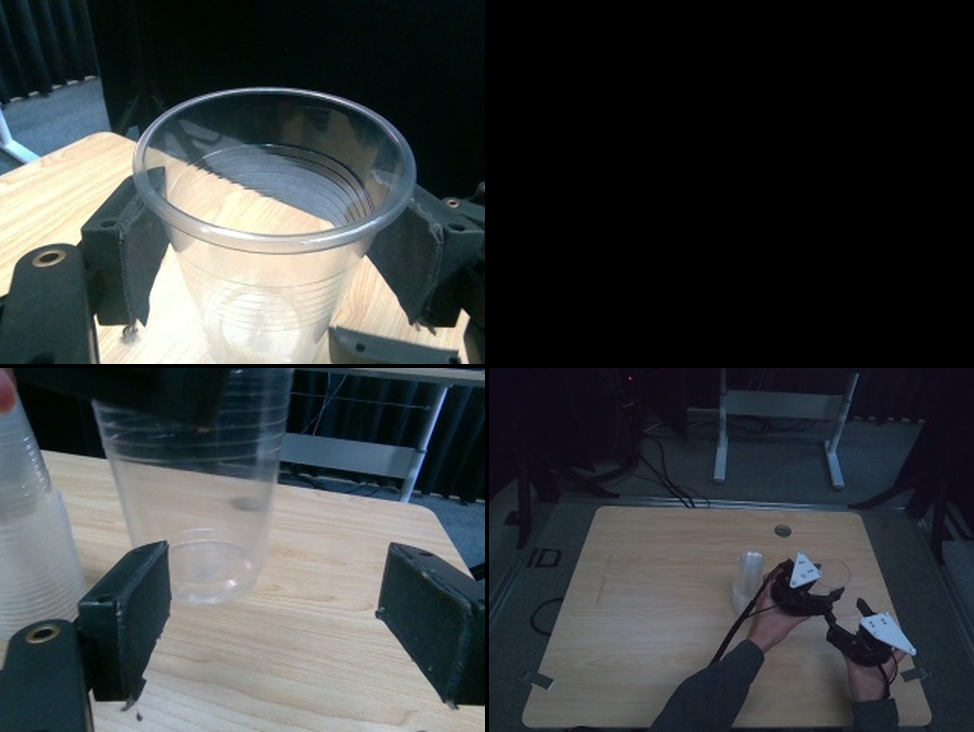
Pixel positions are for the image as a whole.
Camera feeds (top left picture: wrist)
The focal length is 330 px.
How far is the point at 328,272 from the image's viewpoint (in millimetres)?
69

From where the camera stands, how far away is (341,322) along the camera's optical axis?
27.0cm

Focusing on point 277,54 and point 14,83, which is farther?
point 14,83

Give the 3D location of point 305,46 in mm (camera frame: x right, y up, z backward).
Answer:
(189, 409, -994)

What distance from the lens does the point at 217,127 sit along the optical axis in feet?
0.353

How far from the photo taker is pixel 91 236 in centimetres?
7.0

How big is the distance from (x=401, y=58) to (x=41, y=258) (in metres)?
0.958

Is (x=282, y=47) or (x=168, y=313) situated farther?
(x=282, y=47)

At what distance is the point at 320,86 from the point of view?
1.018m

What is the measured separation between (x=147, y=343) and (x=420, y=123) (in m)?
0.879

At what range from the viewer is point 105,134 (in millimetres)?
496

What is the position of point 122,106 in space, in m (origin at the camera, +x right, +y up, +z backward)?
(-0.525, 0.327, -1.419)

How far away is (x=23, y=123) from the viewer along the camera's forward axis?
1741 millimetres

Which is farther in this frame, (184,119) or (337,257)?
(184,119)

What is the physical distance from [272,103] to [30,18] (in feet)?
7.572

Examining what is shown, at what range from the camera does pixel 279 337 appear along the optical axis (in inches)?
3.42

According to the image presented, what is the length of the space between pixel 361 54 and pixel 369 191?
929 mm

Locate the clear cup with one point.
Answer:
(270, 251)
